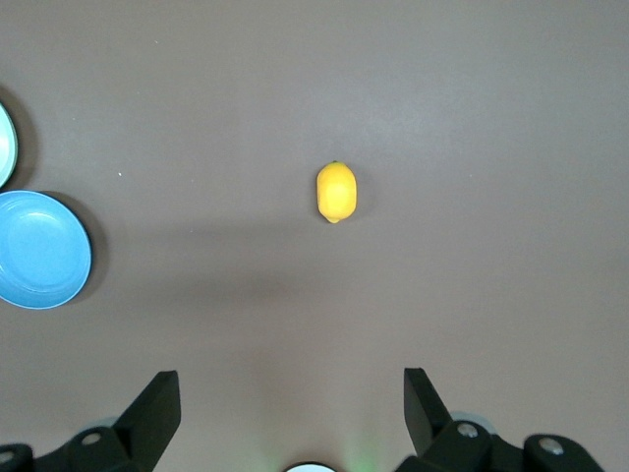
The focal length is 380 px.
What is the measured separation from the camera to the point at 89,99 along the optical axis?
0.59m

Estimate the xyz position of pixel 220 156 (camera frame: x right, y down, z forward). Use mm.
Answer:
(-152, -127, 600)

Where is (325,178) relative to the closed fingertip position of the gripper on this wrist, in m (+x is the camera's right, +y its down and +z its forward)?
(0.024, -0.146, 0.392)

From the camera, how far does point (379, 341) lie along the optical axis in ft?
2.15

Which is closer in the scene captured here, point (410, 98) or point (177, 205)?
point (410, 98)

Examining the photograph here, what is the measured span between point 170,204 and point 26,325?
35.0cm

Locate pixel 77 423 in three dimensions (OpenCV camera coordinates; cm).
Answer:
(-44.6, 34.6, 70.0)

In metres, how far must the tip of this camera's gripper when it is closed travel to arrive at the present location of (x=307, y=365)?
0.53

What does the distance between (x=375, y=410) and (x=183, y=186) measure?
51.3 centimetres

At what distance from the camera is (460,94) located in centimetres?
57.4

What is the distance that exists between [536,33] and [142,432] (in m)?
0.68

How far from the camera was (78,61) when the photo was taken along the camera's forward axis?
57.7cm

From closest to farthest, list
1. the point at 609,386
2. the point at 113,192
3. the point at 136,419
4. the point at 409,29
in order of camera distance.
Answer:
the point at 136,419 → the point at 409,29 → the point at 113,192 → the point at 609,386

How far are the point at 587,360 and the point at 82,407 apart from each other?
90.7 cm

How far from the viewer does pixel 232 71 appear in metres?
0.57

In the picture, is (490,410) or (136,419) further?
(490,410)

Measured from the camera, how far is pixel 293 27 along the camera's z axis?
1.839 ft

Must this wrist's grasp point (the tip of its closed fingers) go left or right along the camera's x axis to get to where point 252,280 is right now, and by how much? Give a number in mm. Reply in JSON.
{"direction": "left", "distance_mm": 98}

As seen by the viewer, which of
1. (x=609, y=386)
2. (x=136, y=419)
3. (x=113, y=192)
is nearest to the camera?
(x=136, y=419)

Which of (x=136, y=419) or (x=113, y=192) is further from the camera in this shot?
(x=113, y=192)

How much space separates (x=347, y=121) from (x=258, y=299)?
32.4 centimetres

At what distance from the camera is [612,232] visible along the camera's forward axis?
60.8 centimetres

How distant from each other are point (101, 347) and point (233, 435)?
28.5cm

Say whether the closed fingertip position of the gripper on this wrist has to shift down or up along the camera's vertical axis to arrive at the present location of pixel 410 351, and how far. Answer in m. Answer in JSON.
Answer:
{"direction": "down", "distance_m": 0.138}

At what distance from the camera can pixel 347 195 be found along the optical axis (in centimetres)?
55.2

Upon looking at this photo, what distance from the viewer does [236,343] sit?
662 millimetres

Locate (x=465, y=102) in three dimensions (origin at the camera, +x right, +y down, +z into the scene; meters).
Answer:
(0.226, -0.205, 0.576)
